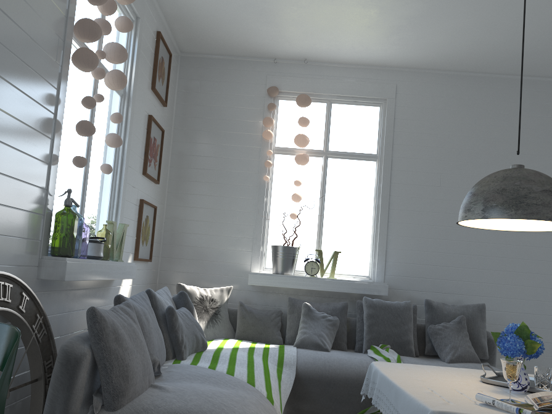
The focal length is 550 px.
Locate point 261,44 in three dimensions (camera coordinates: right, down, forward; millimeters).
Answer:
(-161, -1753, 5989)

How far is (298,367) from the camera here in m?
4.66

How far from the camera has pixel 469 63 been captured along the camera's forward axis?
6067mm

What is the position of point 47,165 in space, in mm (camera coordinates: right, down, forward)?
(-1317, -241, 3147)

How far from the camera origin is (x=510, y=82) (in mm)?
6306

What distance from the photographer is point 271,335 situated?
5457mm

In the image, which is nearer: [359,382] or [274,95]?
[359,382]

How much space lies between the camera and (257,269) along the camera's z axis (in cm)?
607

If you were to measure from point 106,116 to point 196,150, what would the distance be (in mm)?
2024

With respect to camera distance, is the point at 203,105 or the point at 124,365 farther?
the point at 203,105

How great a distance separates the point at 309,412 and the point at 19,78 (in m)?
3.36

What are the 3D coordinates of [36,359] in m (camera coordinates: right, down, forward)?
(-1.26, 0.80, 2.84)

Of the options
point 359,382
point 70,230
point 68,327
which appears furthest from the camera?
point 70,230

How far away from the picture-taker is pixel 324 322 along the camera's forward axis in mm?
5341

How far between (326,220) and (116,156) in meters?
2.59

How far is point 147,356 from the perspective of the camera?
9.86 ft

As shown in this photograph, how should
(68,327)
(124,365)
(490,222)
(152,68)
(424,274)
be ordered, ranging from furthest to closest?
(424,274)
(152,68)
(68,327)
(490,222)
(124,365)

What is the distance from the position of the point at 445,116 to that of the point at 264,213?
233cm

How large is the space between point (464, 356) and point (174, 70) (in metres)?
4.28

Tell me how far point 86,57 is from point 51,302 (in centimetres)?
151

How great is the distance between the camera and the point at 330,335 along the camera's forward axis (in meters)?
5.27

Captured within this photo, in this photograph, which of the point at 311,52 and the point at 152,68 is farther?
the point at 311,52

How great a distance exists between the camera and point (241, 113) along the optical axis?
248 inches
